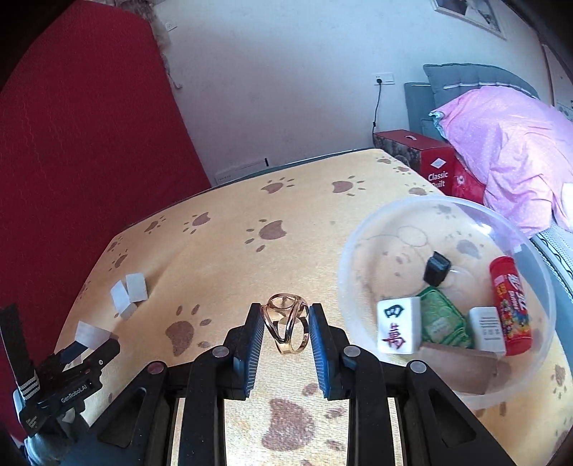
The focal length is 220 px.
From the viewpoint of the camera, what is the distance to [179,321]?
0.727ft

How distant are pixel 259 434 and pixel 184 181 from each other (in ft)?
4.139

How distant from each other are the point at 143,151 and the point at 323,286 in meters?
0.994

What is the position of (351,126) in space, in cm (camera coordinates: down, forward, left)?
(-86.2, 129.0, -43.3)

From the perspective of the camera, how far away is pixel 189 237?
34.9 centimetres

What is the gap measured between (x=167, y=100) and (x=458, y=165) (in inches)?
71.02

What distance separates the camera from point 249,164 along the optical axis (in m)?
1.467

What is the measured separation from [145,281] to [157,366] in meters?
0.292

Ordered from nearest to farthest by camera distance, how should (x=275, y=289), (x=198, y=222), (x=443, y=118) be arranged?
(x=275, y=289)
(x=198, y=222)
(x=443, y=118)

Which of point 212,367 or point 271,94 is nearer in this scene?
point 212,367

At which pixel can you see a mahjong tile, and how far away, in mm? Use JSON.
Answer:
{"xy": [398, 324], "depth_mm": 130}

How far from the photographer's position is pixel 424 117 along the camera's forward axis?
1.078 m

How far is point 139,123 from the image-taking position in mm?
720

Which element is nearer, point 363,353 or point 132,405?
point 132,405

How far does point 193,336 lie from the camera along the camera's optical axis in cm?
20.2

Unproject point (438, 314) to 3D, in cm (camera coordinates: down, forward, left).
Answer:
(4.7, 13.5, -11.4)

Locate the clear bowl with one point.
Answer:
[358, 244]

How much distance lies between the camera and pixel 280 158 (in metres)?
1.446

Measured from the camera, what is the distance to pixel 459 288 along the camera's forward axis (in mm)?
161

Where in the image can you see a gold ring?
(287, 323)
